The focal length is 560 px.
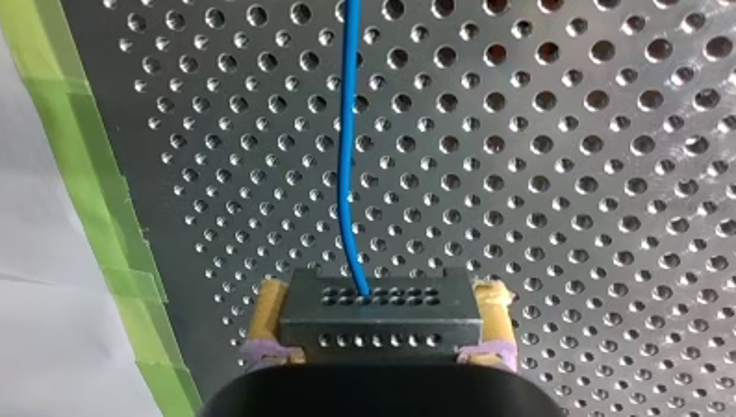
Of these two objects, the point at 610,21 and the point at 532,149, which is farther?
the point at 532,149

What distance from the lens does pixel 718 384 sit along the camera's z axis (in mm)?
298

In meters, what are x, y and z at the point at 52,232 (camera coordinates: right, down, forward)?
(-0.203, 0.016, 0.364)

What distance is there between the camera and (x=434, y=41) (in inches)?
9.11

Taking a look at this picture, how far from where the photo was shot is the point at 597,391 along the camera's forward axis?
12.83 inches

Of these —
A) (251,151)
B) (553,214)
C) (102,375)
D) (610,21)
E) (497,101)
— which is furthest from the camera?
(102,375)

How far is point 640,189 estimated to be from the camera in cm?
24.8

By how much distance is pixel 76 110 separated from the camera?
29.8 cm

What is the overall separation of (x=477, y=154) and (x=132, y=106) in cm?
17.5

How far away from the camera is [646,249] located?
0.860 feet

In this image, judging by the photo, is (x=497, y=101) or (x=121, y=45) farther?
(x=121, y=45)

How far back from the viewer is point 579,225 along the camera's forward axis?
265mm

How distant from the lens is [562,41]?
21.9 centimetres

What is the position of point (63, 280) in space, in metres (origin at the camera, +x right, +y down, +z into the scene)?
(-0.212, 0.050, 0.392)

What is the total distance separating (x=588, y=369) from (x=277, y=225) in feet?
0.636

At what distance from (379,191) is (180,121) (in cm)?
10.7

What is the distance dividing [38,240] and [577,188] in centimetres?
33.8

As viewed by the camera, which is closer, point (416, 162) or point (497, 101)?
point (497, 101)

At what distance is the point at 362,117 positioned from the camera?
259 mm

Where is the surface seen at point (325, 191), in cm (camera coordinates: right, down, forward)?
(-2.2, -0.9, 28.8)

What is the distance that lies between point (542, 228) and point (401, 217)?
0.069 meters

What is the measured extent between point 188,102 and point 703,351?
0.957 feet

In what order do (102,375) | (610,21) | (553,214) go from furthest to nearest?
(102,375) > (553,214) > (610,21)
